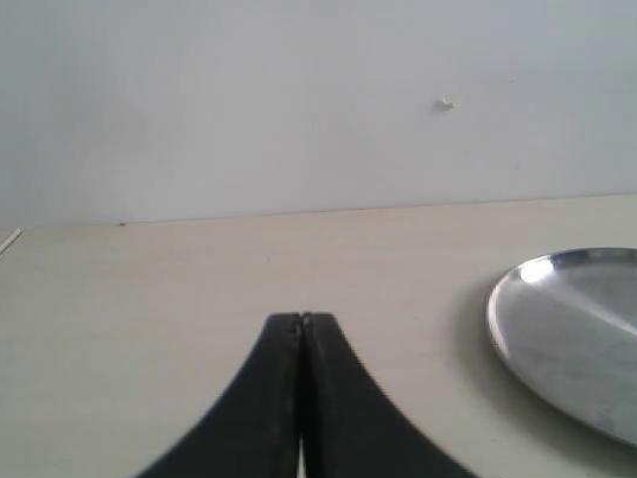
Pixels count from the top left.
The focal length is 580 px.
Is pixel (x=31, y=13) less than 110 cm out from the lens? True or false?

True.

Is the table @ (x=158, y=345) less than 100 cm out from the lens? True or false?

True.

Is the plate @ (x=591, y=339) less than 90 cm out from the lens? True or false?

True.

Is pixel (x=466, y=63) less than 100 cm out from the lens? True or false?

True.

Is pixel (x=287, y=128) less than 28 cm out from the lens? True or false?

False.

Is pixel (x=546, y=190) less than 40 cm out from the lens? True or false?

False.

